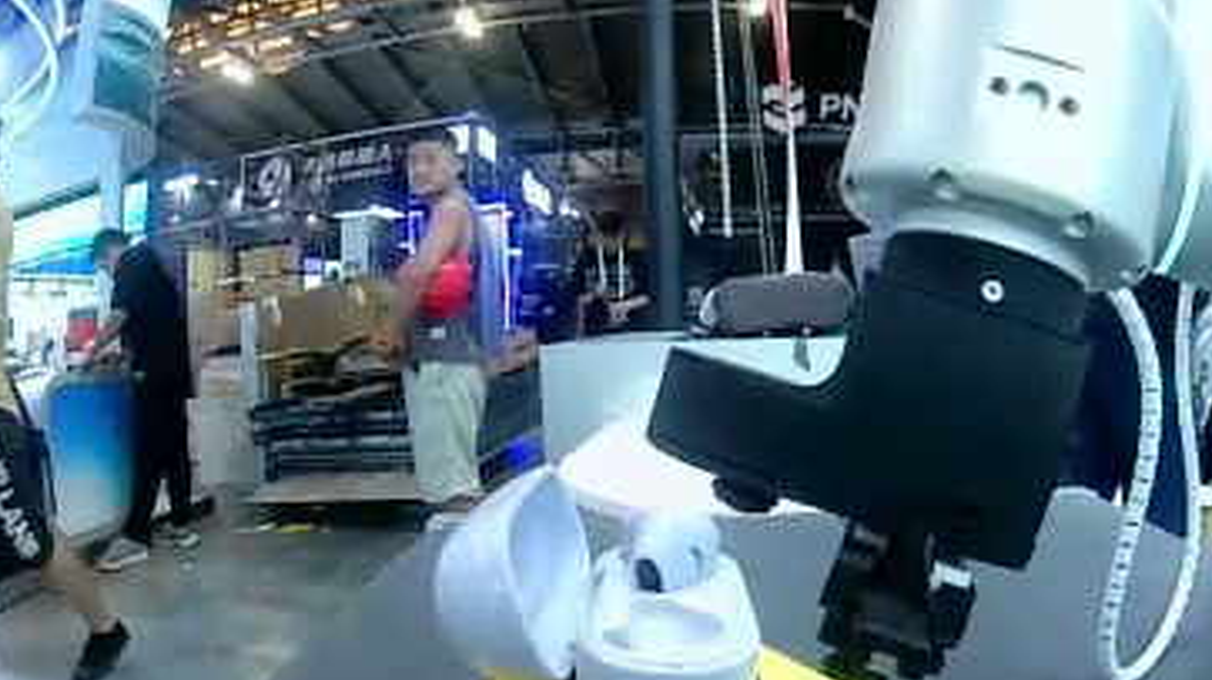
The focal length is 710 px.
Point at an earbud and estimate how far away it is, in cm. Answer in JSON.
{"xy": [671, 547], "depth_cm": 9.8}
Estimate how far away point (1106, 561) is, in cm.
45.3
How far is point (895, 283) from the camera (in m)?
0.168
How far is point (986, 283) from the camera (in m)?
0.159
